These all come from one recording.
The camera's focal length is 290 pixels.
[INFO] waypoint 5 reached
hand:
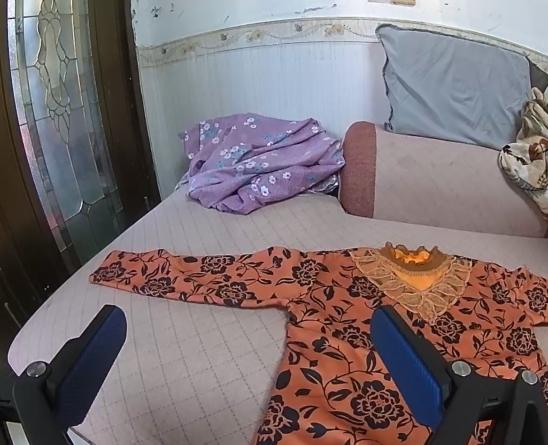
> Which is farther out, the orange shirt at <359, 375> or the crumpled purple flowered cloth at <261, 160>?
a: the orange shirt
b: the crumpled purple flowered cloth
b
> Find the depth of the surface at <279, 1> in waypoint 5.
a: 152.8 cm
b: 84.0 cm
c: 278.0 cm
b
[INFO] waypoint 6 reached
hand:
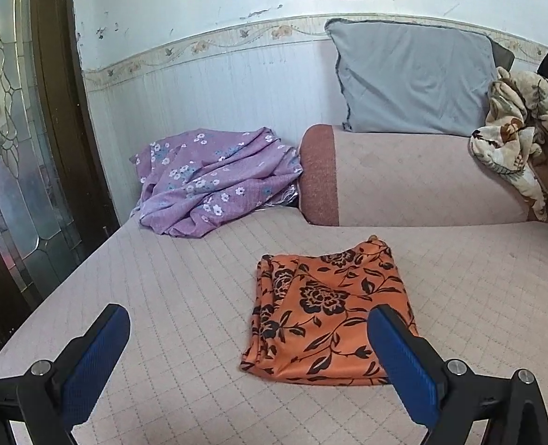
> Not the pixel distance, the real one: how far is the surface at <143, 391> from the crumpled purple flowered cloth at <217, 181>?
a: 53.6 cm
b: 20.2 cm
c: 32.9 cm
a
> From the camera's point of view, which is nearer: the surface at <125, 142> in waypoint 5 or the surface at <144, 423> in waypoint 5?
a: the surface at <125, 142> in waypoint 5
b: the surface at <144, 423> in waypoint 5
b
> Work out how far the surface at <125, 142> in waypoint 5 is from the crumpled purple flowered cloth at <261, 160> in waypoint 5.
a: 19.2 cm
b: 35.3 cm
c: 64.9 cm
c
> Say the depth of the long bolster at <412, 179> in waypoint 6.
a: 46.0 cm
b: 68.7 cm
b
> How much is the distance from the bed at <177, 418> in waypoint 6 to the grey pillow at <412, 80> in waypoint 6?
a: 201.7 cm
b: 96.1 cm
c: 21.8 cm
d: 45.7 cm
b
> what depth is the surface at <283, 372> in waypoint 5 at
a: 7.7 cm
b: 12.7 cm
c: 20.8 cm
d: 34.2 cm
d
